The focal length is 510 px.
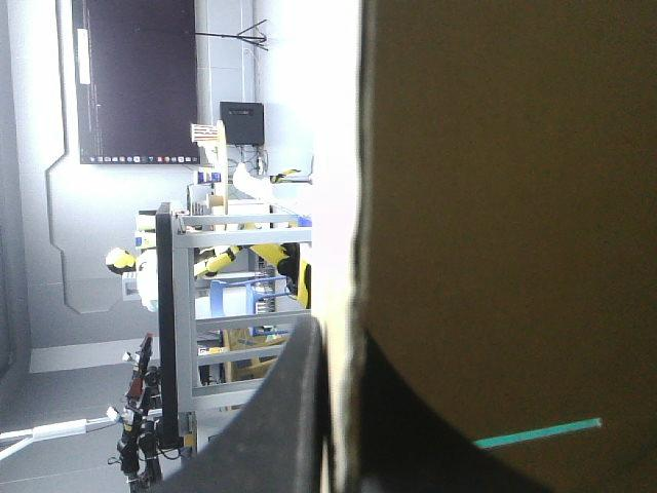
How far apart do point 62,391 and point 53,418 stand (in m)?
0.43

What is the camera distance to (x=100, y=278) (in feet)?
17.39

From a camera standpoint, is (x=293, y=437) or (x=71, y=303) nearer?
(x=293, y=437)

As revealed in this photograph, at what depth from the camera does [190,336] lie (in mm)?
1755

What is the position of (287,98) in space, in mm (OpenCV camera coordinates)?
(-343, -1159, 4765)

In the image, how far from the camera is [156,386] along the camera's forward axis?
218.6 cm

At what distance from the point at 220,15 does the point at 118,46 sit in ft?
3.42

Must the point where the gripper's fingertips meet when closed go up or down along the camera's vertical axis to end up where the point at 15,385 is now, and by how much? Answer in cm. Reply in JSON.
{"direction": "down", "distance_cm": 154.9}

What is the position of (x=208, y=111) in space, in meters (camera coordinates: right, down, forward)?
(-1.202, -1.146, 5.295)

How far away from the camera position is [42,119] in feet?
16.28

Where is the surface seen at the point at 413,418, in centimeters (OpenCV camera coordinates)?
(1.3, 2.9, 7.5)

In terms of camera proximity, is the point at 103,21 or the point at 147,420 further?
the point at 103,21

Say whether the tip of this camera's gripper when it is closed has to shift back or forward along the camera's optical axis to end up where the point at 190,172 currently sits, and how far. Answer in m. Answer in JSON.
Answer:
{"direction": "forward", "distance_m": 5.213}

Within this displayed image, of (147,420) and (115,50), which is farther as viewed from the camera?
(115,50)

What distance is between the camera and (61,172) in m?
5.05

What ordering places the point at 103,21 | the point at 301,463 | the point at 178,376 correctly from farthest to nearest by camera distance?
the point at 103,21
the point at 178,376
the point at 301,463

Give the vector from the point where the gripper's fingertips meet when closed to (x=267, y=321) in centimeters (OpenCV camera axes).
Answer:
(-28.7, 47.1, 241.5)

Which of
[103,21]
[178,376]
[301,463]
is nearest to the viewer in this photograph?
[301,463]

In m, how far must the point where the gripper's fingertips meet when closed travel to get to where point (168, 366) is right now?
1.75

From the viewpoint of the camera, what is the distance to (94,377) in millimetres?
5151

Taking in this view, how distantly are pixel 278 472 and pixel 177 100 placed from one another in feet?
17.96

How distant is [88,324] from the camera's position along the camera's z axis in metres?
5.36

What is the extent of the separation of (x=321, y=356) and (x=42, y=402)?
558.4 cm

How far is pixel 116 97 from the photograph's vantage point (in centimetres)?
503.7

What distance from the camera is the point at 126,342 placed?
5.46 m

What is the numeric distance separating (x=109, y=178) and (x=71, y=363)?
1.97 meters

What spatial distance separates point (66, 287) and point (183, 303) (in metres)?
4.13
